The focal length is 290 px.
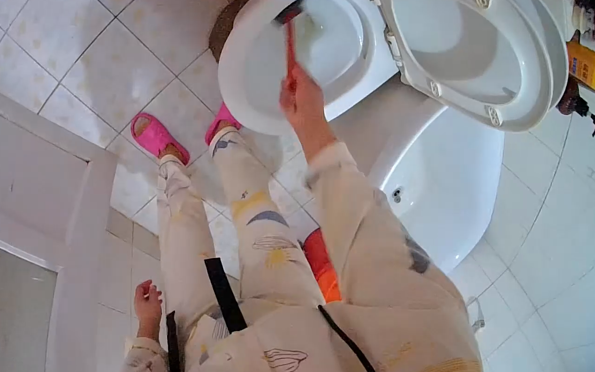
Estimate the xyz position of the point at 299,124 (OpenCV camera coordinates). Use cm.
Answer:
(0.5, -10.1, 46.5)

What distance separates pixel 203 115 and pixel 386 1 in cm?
72.3

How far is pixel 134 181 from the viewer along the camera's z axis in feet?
3.302

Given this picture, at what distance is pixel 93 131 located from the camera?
31.37 inches

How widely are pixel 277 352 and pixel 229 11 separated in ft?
3.008

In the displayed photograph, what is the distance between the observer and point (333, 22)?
681 mm

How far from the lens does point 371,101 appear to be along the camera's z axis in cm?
72.6

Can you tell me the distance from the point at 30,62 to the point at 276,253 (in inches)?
39.01

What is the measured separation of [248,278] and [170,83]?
0.689 m

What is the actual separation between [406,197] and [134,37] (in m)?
1.516

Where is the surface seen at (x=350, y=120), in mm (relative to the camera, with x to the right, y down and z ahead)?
(147, -174, 753)

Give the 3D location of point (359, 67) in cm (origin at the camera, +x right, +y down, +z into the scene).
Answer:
(17.6, -30.9, 70.0)

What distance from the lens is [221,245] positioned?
124.2 centimetres

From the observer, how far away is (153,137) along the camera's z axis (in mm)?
917

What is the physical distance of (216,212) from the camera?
124.7 centimetres

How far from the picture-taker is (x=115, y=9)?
620 mm

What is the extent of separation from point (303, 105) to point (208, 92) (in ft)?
1.903

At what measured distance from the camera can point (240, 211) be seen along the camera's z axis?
68.0cm
